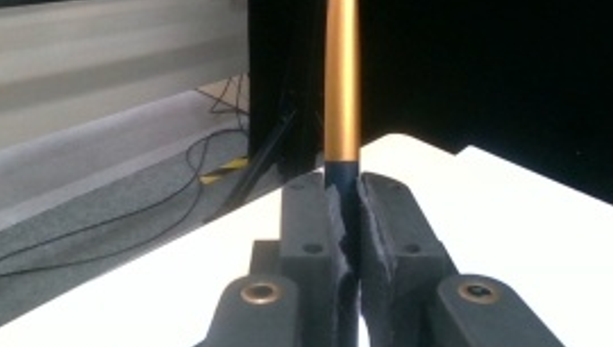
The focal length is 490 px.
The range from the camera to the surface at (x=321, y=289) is 8 centimeters.
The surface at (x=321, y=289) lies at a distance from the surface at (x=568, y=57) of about 104 centimeters.
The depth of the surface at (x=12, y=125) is 126 centimeters.
